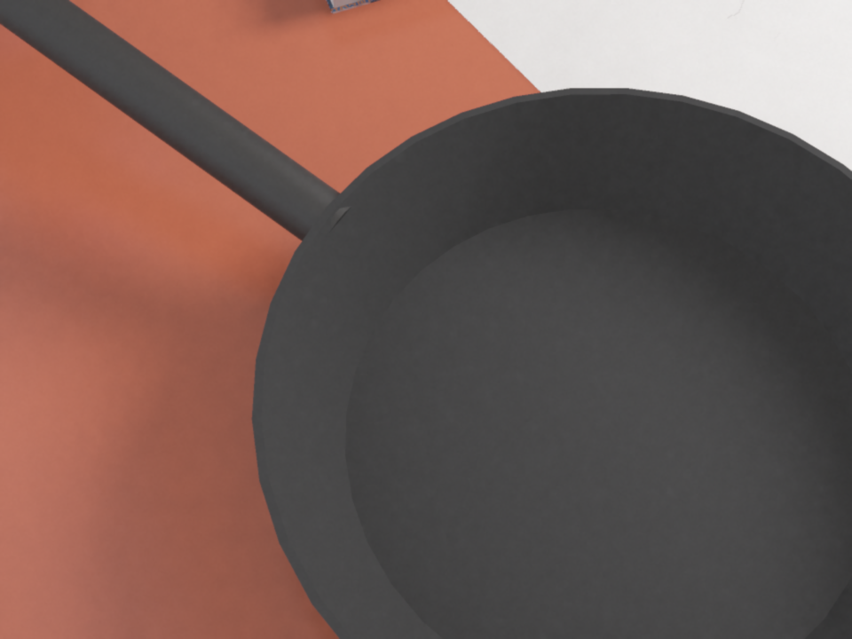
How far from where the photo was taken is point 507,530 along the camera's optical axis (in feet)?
1.257

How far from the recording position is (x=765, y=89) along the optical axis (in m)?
0.472

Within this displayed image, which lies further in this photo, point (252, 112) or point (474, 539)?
point (252, 112)

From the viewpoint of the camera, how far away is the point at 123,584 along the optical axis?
38.0 cm

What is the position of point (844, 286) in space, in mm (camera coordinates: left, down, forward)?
(-152, -12, 409)

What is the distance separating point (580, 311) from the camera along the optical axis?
0.421 metres

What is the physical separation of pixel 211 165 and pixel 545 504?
167mm

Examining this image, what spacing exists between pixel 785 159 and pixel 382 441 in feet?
0.583

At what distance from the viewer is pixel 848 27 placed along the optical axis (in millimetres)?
487

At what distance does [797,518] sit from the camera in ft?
1.262

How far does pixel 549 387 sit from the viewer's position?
1.335 feet

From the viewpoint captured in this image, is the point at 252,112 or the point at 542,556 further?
the point at 252,112

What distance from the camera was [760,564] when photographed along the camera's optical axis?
14.87 inches

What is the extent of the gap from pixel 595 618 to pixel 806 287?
148mm

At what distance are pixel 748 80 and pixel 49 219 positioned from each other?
0.958 ft

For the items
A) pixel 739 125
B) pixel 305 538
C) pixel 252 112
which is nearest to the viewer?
pixel 305 538

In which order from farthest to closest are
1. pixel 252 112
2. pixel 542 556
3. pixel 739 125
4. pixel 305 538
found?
pixel 252 112 > pixel 739 125 > pixel 542 556 > pixel 305 538

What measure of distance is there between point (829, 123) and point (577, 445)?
0.181 metres

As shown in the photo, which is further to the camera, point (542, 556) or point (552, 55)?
point (552, 55)

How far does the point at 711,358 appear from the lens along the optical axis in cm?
41.2

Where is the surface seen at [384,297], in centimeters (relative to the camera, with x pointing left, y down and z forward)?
(1.5, -0.8, 41.9)

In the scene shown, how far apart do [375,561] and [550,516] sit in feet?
0.201

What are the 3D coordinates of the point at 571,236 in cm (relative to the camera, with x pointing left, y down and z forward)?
(-5.6, -3.2, 43.5)
